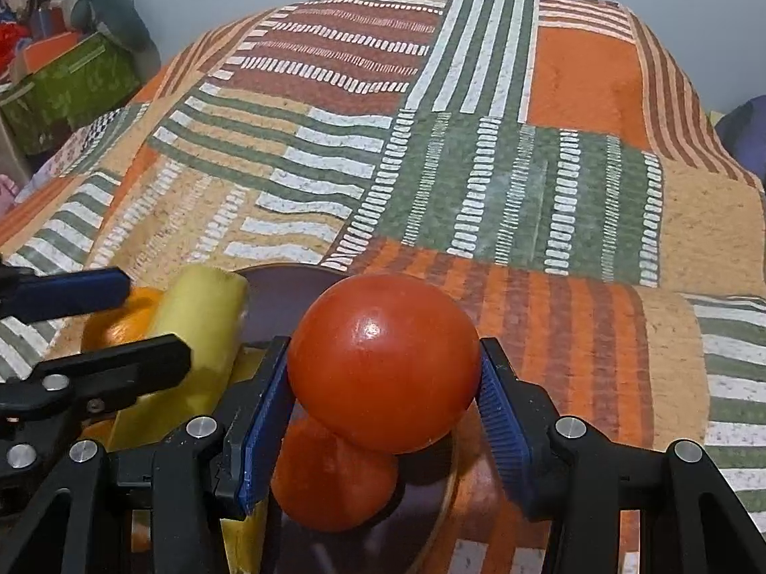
Query: Getting the red tomato @ <385, 355> to the green box @ <90, 80> means moving it which way on screen, right or left?
Result: left
Query: Would the red tomato @ <385, 355> be too wide to fit between fingers spread 2 cm apart? (yes/no)
Result: Yes.
Query: Which vertical direction in the frame gets the red tomato @ <385, 355> over to the green box @ <90, 80>?
Result: up
